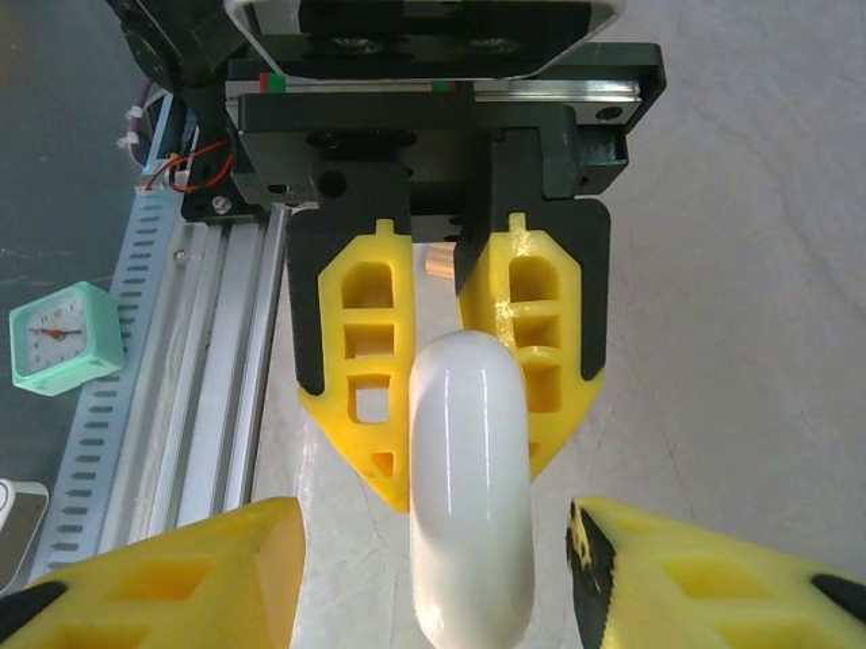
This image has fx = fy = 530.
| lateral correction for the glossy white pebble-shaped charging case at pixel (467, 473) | Right by 0.6 cm. |
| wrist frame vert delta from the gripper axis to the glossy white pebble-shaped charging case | Up by 0.9 cm. |
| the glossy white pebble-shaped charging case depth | 9.2 cm. |
